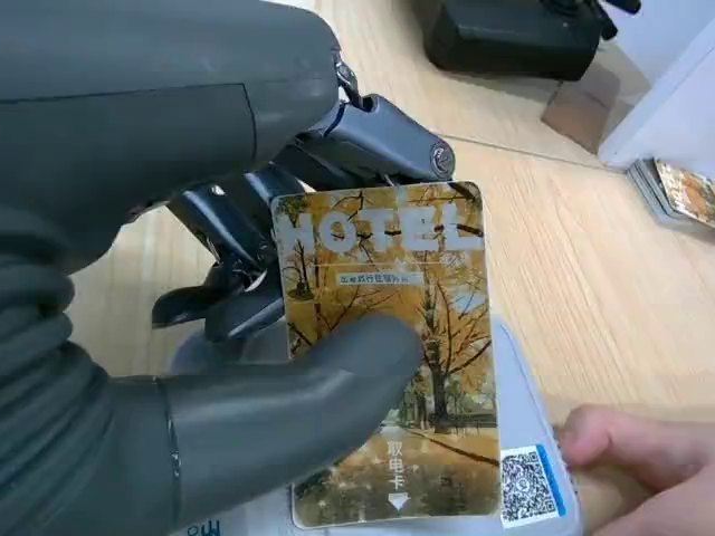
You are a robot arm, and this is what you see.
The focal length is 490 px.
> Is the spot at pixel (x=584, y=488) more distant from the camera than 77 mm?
Yes.
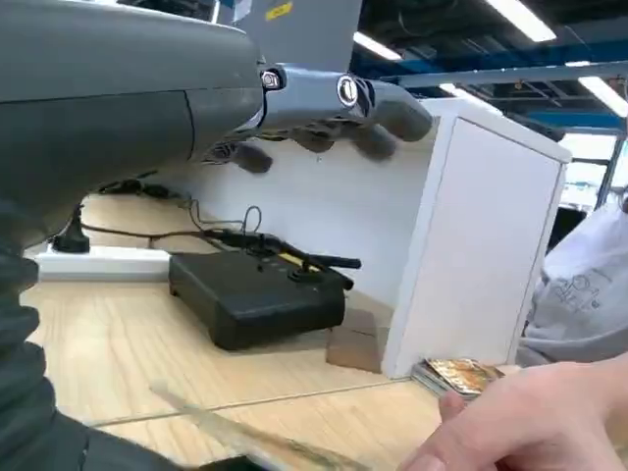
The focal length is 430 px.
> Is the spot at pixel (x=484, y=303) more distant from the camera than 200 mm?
Yes.
